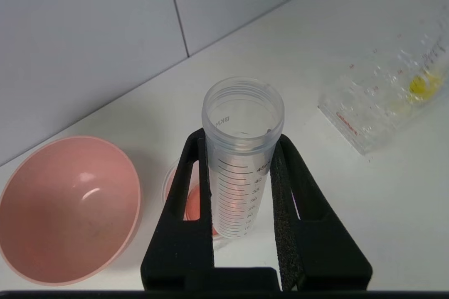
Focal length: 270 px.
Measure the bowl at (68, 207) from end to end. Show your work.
True size ≈ 14.4 cm
Edges: (23, 162), (112, 260)
Size in the image = √((112 - 23)² + (260 - 162)²) = 132 px
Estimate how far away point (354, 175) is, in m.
0.34
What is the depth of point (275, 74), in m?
0.39
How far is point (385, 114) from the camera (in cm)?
34.5
